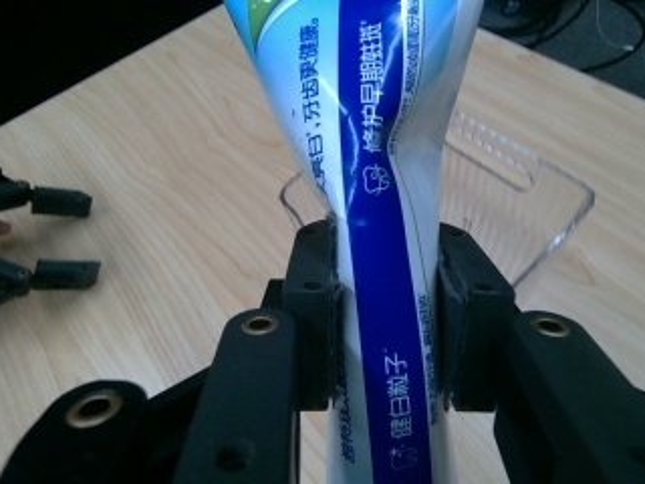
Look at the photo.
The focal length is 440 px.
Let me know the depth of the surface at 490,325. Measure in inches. 2.9 in
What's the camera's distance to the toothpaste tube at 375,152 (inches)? 3.0 in
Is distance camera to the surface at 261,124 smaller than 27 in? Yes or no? Yes
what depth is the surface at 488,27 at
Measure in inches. 56.2 in
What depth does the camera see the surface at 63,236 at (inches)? 14.5 in
